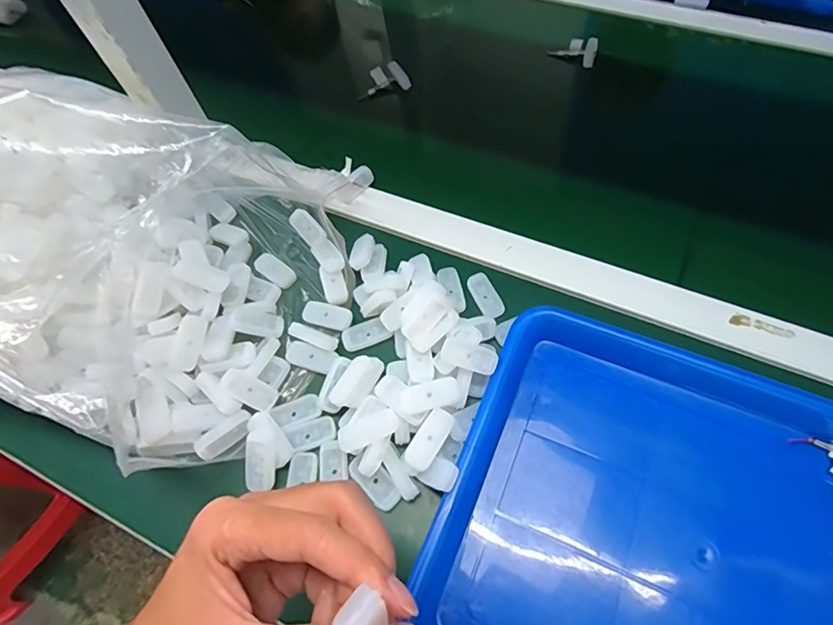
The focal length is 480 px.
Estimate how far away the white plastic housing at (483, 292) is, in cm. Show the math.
Endpoints: (473, 274), (497, 318)
Physical size ≈ 4.3 cm
Size in pixels = √((497 − 473)² + (318 − 274)²) = 50 px
Depth = focal length × physical size ÷ size in pixels = 480 × 4.3 ÷ 50 = 41.3 cm
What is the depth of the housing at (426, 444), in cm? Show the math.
Endpoints: (446, 411), (411, 468)
Physical size ≈ 4.6 cm
Size in pixels = √((446 − 411)² + (468 − 411)²) = 67 px
Depth = focal length × physical size ÷ size in pixels = 480 × 4.6 ÷ 67 = 33.0 cm
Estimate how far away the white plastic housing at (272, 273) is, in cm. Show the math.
Endpoints: (257, 258), (293, 284)
Physical size ≈ 4.0 cm
Size in pixels = √((293 − 257)² + (284 − 258)²) = 44 px
Depth = focal length × physical size ÷ size in pixels = 480 × 4.0 ÷ 44 = 43.6 cm
